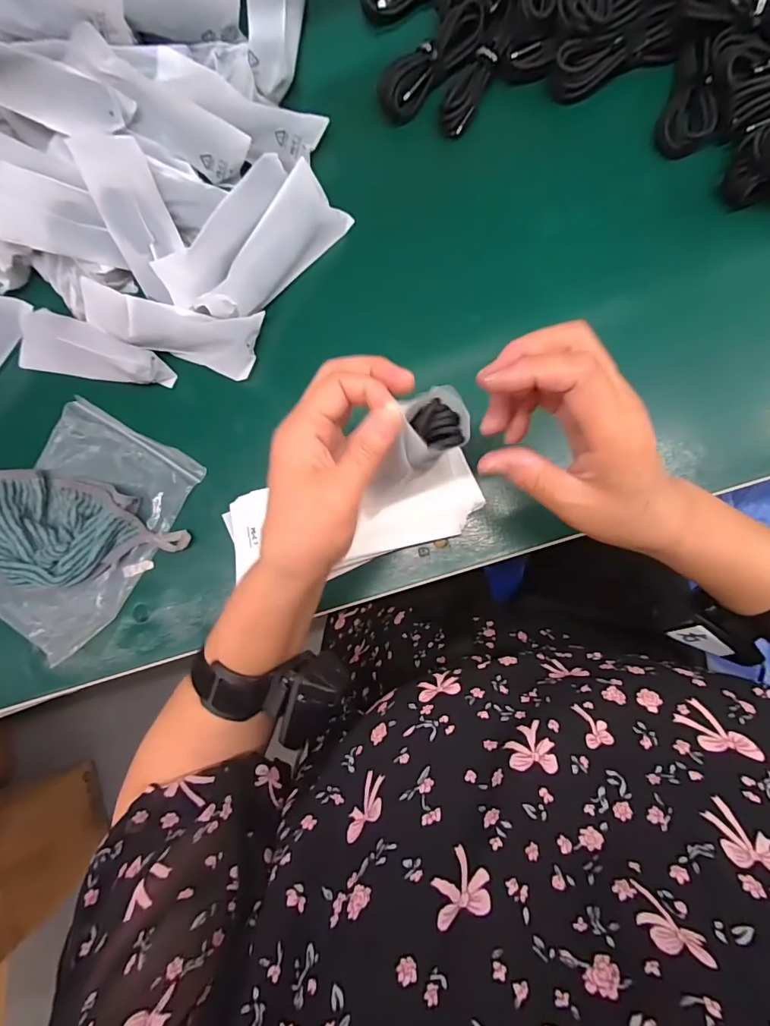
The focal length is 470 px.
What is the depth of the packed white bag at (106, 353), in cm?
42.6
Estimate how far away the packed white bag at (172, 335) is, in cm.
40.5
